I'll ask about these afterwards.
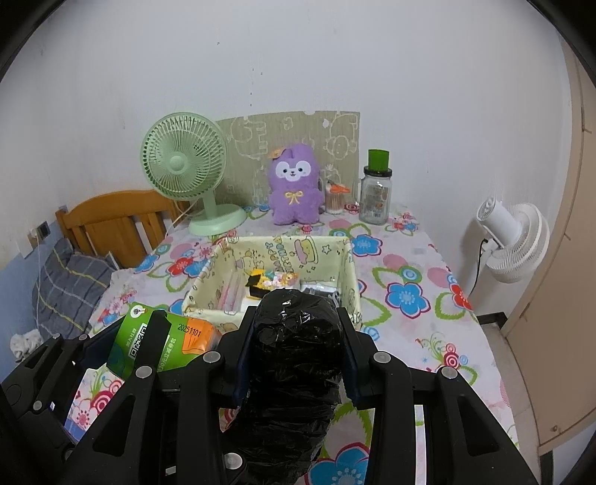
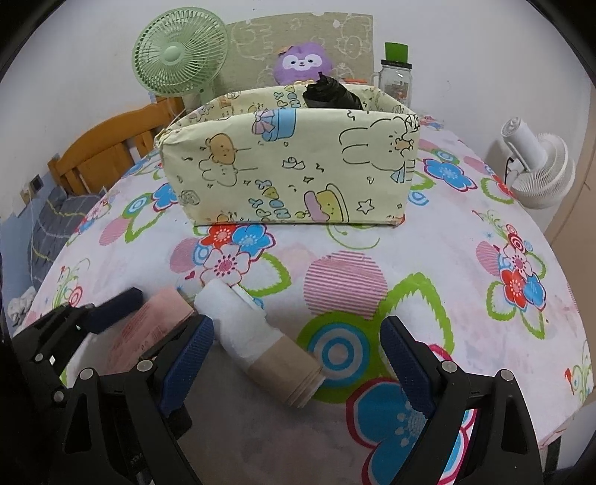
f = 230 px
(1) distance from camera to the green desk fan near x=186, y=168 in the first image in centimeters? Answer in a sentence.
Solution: From the lens, the green desk fan near x=186, y=168 in the first image is about 43 cm away.
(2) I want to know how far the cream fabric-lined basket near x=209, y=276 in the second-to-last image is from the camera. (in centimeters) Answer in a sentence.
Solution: The scene depth at the cream fabric-lined basket near x=209, y=276 in the second-to-last image is 29 cm.
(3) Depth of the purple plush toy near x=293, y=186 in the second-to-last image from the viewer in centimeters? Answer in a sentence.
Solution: The camera sees the purple plush toy near x=293, y=186 in the second-to-last image at a depth of 55 cm.
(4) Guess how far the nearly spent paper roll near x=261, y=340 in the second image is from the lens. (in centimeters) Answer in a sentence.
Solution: The depth of the nearly spent paper roll near x=261, y=340 in the second image is 12 cm.
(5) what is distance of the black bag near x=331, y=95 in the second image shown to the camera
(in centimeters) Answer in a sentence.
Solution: The distance between the camera and the black bag near x=331, y=95 in the second image shown comes out to 13 cm.
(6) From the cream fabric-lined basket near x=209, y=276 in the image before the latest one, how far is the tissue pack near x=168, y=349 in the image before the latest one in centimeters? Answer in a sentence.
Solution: Measured point to point, the cream fabric-lined basket near x=209, y=276 in the image before the latest one and the tissue pack near x=168, y=349 in the image before the latest one are 20 cm apart.
